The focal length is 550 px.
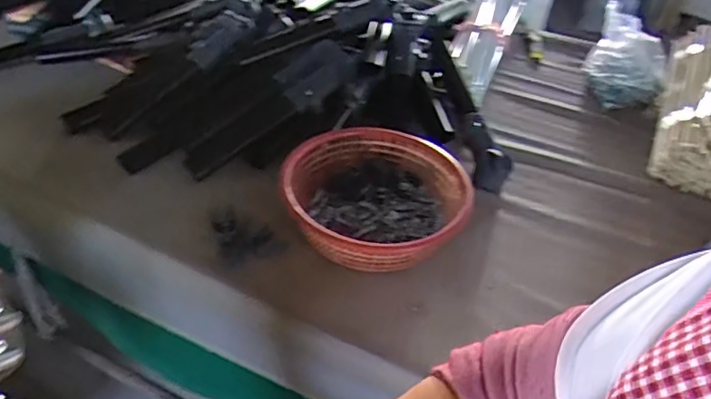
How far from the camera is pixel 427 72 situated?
1.190 metres

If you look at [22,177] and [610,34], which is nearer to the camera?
[22,177]

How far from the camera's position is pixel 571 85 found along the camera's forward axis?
1.418 metres

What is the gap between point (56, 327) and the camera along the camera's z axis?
1.351m

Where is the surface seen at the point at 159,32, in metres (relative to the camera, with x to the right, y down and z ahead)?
(-0.454, -0.387, 1.273)

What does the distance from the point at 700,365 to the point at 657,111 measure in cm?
126.9

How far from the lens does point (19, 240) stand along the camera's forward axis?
1073mm

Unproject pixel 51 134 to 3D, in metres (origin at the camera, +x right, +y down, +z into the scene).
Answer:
(-0.600, -0.128, 1.084)

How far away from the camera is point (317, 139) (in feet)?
3.172

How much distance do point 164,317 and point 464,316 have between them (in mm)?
503

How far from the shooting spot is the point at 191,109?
1098mm

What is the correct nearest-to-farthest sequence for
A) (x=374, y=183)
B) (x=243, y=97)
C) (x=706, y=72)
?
(x=374, y=183), (x=243, y=97), (x=706, y=72)

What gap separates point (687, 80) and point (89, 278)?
1352 mm

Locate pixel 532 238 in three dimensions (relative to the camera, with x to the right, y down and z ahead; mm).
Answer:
(304, 68, 943)

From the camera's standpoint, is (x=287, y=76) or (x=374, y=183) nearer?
(x=374, y=183)

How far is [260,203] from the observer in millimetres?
937

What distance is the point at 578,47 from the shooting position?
1.555m

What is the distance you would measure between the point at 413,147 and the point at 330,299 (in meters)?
0.337

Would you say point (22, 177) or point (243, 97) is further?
point (243, 97)

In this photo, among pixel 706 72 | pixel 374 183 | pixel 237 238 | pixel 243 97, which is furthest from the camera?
pixel 706 72

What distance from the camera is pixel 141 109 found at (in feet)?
3.620

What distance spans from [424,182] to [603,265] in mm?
325

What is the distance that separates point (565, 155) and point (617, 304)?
0.948 m
